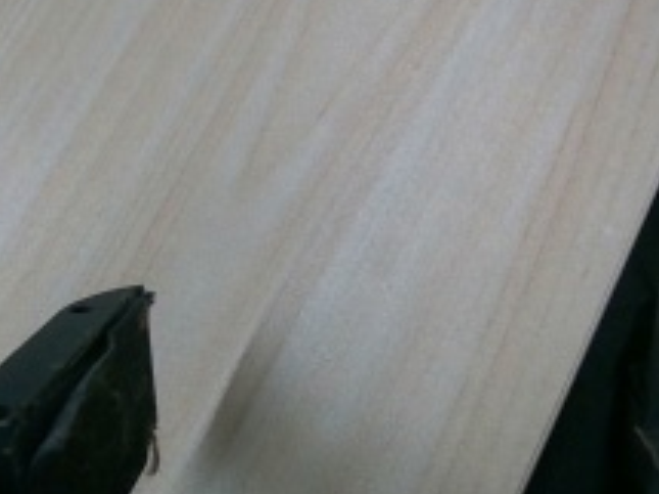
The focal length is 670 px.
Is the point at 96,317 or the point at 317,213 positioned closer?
the point at 96,317

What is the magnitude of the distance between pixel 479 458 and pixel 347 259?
0.128ft

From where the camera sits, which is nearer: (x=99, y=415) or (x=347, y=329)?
(x=99, y=415)

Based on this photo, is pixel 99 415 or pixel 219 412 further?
pixel 219 412

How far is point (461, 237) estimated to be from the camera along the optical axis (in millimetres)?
111

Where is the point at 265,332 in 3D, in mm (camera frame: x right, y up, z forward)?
(-11, -15, 113)

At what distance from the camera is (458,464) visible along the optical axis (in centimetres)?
9.9

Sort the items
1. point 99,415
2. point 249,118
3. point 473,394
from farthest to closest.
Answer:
1. point 249,118
2. point 473,394
3. point 99,415

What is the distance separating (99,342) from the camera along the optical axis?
0.262ft

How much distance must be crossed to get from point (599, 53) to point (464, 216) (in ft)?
0.123

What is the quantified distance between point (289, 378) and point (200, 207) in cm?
3.7

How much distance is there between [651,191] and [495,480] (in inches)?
2.05

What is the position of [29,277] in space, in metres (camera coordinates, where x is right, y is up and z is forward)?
(-0.058, -0.006, 0.129)

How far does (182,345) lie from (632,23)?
0.097 meters

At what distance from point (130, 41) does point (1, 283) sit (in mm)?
57

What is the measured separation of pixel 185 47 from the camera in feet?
0.456

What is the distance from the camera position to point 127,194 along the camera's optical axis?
0.427 feet

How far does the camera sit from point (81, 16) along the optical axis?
0.490 feet

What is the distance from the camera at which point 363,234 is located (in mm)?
115

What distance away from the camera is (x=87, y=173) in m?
0.134

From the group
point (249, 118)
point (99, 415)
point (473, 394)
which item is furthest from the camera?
point (249, 118)

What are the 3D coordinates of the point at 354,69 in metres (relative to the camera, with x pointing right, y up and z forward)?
(0.005, 0.033, 0.127)

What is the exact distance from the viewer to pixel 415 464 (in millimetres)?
100
